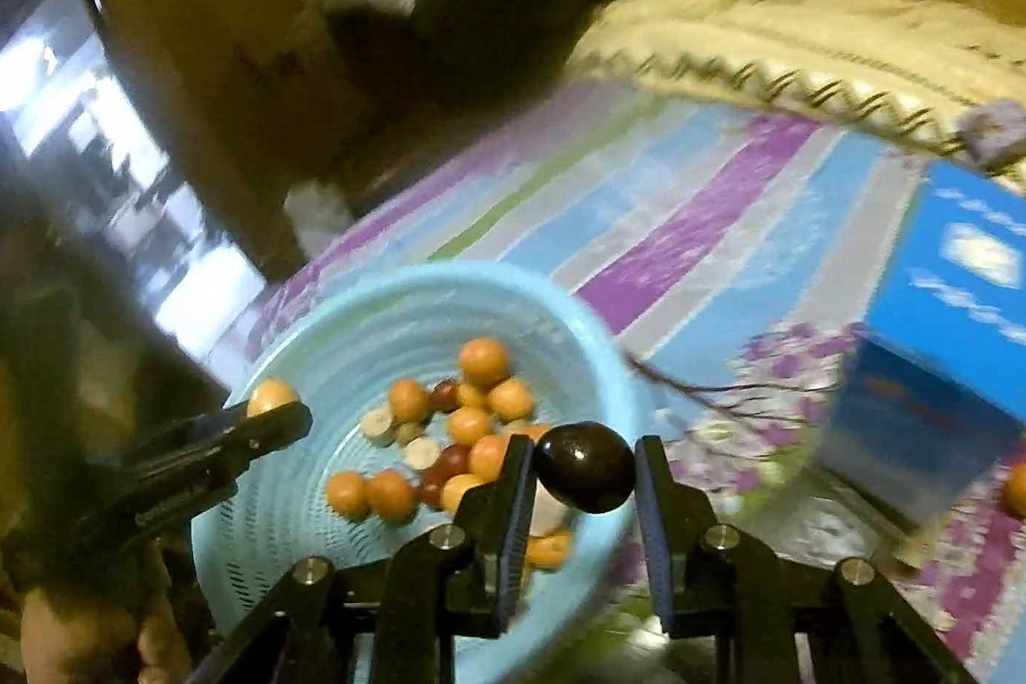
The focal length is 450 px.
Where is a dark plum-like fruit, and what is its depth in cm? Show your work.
Location: (582, 476)
Edges: (575, 422), (594, 514)
Span in the image = √((594 - 575)² + (514 - 422)²) = 94 px
Physical span ≈ 2.5 cm
Distance = focal length × physical span / span in the image = 450 × 2.5 / 94 = 12.0 cm
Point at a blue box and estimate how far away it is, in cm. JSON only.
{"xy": [954, 347], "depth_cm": 11.6}
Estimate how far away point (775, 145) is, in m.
0.54
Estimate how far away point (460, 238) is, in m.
0.56
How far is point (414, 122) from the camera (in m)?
1.18
